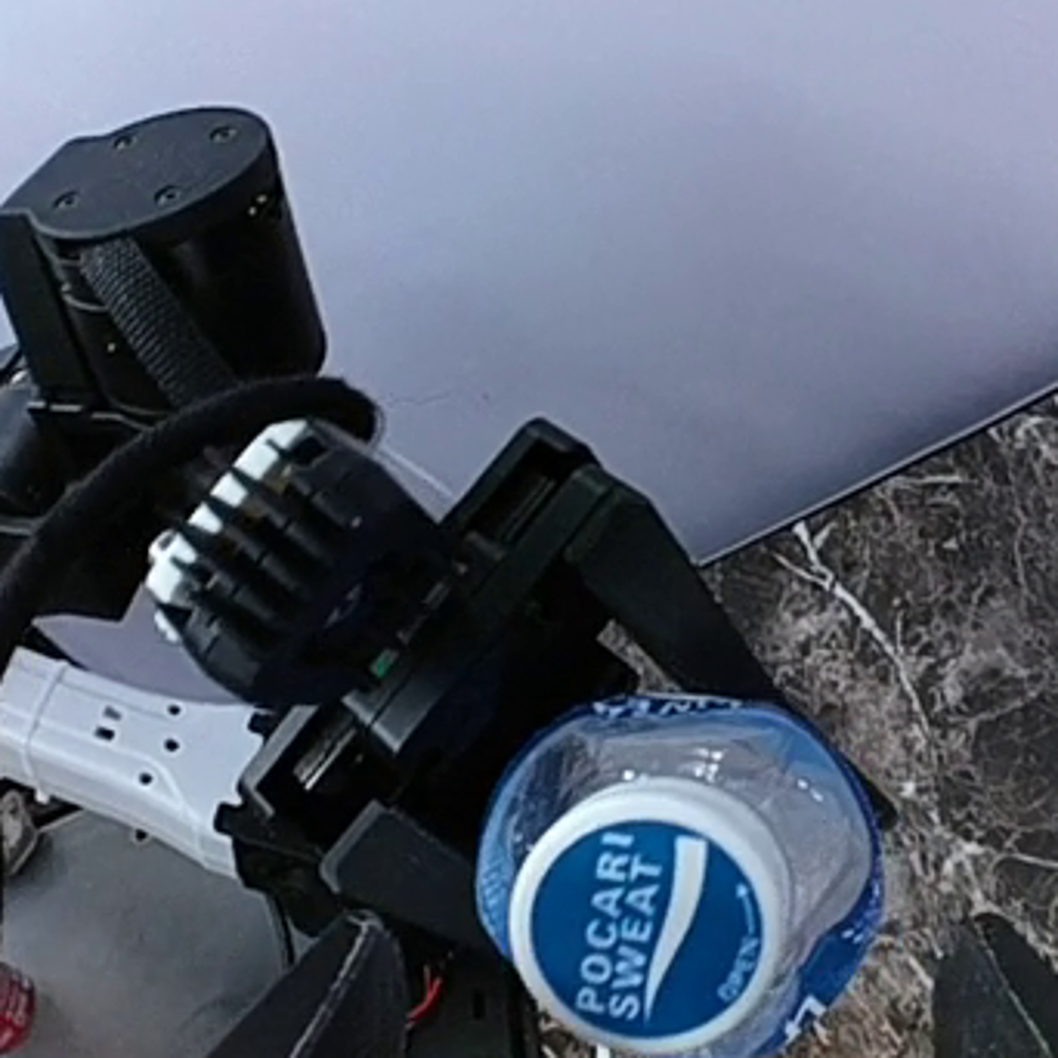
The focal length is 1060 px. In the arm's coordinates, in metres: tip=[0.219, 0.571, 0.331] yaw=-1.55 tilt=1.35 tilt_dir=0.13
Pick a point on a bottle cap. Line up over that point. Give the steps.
Bottle cap: pixel (648, 917)
Where the gripper would land: (693, 985)
Error right in the picture: about -0.003 m
Error up in the picture: about 0.007 m
Picture right, in the arm's axes = (cos(yaw), sin(yaw)) = (cos(-1.55), sin(-1.55)) = (0.021, -1.000)
Picture up, in the arm's axes = (-sin(yaw), cos(yaw)) = (1.000, 0.021)
Move = error right * picture right + error up * picture up = -0.003 * (0.021, -1.000) + 0.007 * (1.000, 0.021) = (0.007, 0.003) m
Target = tip + move = (0.219, 0.571) + (0.007, 0.003) = (0.226, 0.574) m
Distance to move = sqrt(0.007^2 + 0.003^2) = 0.008 m
Lined up before moving (within 0.02 m)? 0.008 < 0.02, so yes
